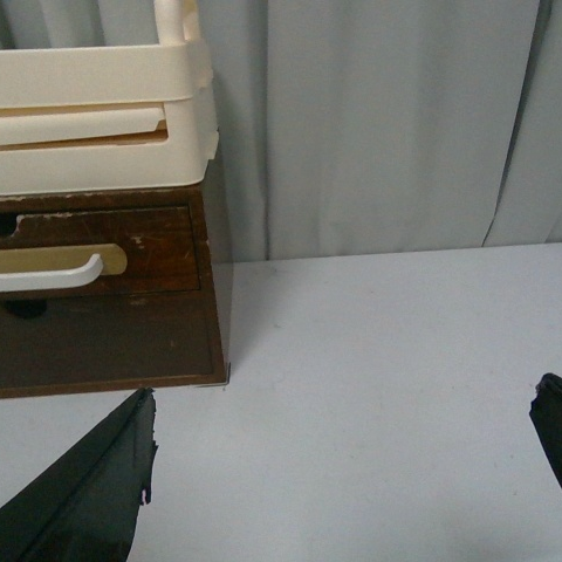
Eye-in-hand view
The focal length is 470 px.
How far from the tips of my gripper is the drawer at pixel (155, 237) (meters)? 0.319 meters.
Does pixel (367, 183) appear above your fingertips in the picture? Yes.
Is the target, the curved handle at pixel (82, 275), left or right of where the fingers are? Left.
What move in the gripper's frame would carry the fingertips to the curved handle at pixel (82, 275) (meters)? 0.172 meters to the left, 0.108 meters down, 0.249 meters forward.
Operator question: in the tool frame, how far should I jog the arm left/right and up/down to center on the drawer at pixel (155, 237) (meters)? 0.120 meters to the left, 0.090 meters down.
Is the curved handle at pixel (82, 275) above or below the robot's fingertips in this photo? Above.
